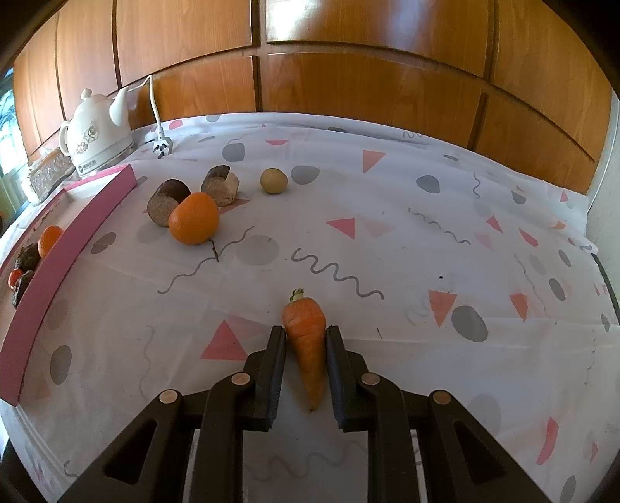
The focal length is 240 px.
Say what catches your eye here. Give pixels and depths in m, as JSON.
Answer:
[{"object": "small tan ball", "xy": [273, 180], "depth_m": 0.206}, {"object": "carrot", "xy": [306, 341], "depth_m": 0.108}, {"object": "desk", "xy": [388, 240], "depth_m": 0.176}]

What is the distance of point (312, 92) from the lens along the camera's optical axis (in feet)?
1.035

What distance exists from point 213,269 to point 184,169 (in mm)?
173

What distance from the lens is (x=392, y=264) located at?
0.523 feet

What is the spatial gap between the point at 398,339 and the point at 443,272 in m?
0.072

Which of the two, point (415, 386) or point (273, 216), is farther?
point (273, 216)

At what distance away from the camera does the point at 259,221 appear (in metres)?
0.188

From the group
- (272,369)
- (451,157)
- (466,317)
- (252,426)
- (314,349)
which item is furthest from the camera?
(451,157)

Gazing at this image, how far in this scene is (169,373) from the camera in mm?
102

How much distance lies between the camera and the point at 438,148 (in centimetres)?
30.4

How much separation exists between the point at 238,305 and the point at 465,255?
0.180 m

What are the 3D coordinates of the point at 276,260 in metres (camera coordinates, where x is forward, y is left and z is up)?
(0.161, 0.019, 0.006)

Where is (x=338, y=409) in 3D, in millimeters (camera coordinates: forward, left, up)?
(70, -11, -47)

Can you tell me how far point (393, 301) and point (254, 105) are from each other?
406 millimetres

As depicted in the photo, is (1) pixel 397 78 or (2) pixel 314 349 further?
(1) pixel 397 78

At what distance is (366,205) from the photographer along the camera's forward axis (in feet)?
0.672

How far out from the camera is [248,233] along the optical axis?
178mm

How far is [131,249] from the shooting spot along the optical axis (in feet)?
0.525
